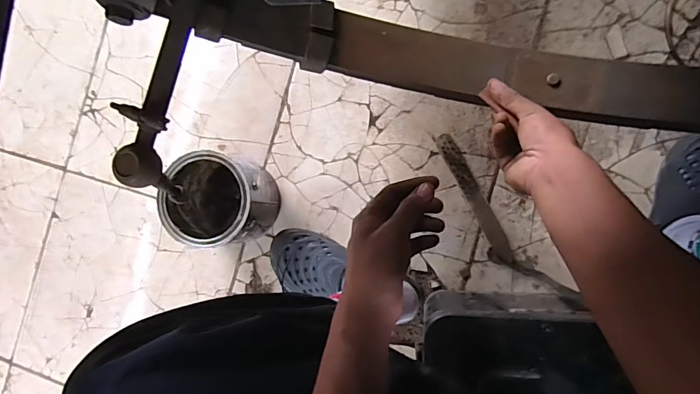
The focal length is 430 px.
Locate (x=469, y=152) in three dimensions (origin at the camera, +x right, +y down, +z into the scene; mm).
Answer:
(206, -77, 750)

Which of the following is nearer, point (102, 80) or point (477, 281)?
point (477, 281)

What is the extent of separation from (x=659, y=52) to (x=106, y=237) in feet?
3.44

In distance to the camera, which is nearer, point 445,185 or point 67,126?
point 445,185

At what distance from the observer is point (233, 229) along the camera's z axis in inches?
25.97

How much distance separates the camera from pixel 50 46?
909 mm

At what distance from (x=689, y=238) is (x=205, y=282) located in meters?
0.77

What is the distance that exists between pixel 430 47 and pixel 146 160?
1.068ft

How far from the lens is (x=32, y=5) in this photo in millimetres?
869

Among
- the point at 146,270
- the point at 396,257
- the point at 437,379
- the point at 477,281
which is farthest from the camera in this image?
the point at 146,270

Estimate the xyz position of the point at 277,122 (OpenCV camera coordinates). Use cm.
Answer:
(-13.6, -13.8, 80.7)

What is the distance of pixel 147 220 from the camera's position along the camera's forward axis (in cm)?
83.1

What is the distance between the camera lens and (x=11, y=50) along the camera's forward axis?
87.9cm

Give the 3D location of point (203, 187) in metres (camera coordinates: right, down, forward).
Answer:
(-0.274, -0.018, 0.810)

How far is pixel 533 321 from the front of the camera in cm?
51.3

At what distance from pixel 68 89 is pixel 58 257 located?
34.7 cm

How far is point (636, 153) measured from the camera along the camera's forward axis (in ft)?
2.32

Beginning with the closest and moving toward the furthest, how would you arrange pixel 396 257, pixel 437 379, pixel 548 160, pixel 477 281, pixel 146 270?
pixel 396 257 < pixel 548 160 < pixel 437 379 < pixel 477 281 < pixel 146 270

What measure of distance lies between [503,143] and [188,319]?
1.207 feet

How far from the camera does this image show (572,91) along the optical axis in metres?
0.49

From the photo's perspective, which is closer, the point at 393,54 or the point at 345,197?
the point at 393,54

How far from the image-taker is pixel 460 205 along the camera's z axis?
752 mm

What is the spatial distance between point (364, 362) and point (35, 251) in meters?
0.85
